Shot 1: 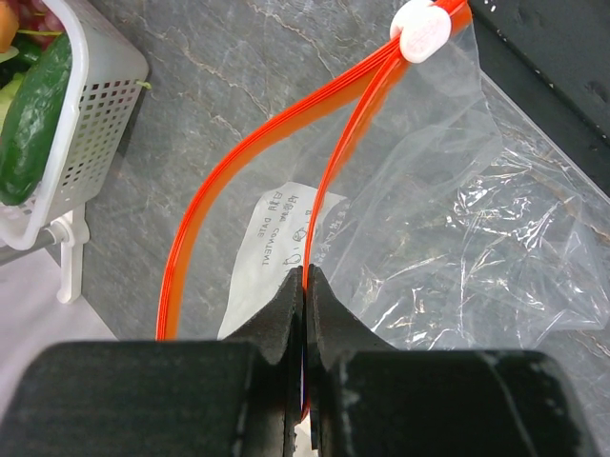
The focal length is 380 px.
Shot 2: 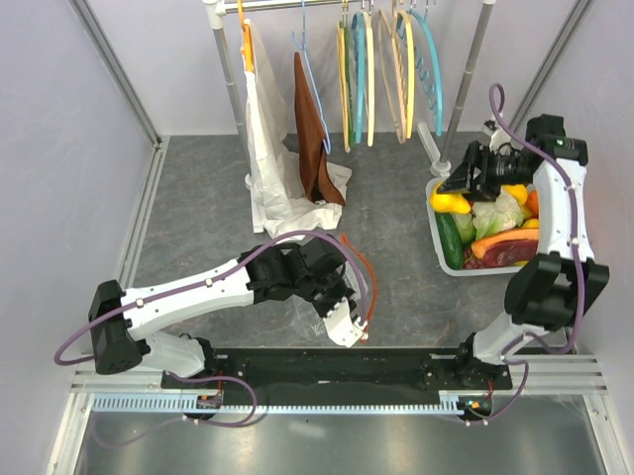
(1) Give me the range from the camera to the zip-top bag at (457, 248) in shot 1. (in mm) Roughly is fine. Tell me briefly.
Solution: Around 282 mm.
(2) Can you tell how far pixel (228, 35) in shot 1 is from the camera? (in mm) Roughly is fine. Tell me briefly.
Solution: 321 mm, roughly.
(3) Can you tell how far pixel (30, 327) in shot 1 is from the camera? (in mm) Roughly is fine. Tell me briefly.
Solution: Approximately 634 mm.
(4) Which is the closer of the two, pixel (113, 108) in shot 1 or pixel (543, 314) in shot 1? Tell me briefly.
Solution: Pixel (543, 314) in shot 1 is closest.
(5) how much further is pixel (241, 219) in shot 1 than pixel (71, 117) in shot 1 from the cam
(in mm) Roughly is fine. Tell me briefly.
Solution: About 95 mm.
